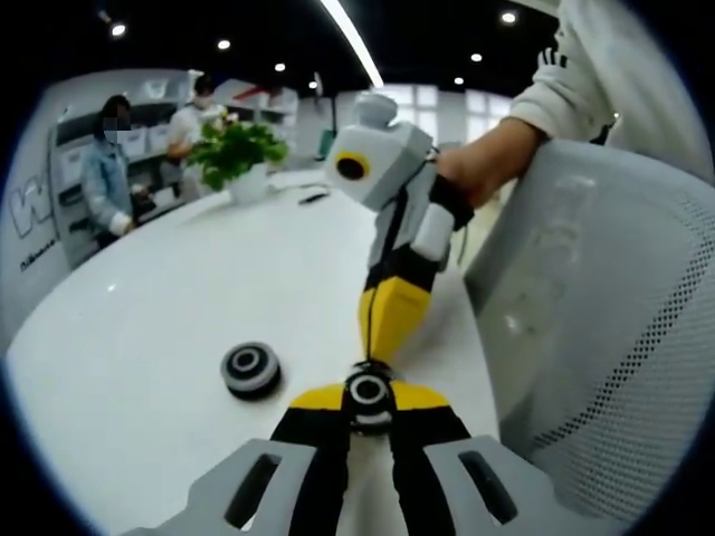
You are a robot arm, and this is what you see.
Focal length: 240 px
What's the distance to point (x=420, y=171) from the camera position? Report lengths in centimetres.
15.9 centimetres
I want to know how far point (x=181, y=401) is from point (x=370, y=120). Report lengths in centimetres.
25.3 centimetres
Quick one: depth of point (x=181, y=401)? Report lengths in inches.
4.6 inches
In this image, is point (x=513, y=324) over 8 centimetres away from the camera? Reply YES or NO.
YES
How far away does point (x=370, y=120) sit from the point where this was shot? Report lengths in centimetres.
15.2 centimetres
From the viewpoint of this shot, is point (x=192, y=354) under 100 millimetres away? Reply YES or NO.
NO
